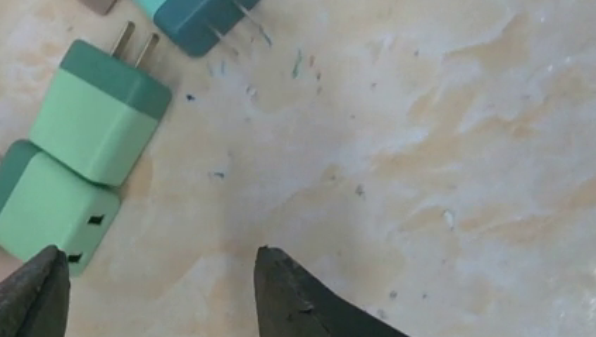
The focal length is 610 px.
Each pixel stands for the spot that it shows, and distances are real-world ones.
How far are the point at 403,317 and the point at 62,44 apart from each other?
18.1 cm

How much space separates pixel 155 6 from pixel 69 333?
0.136 m

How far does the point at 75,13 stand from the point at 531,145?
19.1 cm

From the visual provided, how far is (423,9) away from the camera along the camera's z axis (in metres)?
0.231

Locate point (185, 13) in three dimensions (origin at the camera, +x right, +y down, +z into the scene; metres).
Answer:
(-0.042, -0.057, 0.222)

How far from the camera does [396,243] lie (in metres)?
0.219

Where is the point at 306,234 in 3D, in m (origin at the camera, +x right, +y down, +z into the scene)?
(0.002, 0.024, 0.226)

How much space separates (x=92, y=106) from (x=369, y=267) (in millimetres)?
117

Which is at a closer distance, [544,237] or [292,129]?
[544,237]

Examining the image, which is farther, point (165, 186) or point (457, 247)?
point (165, 186)

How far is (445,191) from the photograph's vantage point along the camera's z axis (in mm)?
219

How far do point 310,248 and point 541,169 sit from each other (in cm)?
7.9

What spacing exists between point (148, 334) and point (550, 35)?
178mm

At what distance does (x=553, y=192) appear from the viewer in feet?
0.699

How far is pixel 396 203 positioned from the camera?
0.221m

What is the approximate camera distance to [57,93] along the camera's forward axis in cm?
22.7

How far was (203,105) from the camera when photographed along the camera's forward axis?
0.242m

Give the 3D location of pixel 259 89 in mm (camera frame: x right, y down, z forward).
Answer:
(-16, -31, 238)

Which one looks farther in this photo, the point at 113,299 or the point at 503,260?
the point at 113,299

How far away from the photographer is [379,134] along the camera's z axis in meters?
0.226

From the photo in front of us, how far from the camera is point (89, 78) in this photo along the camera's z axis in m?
0.224
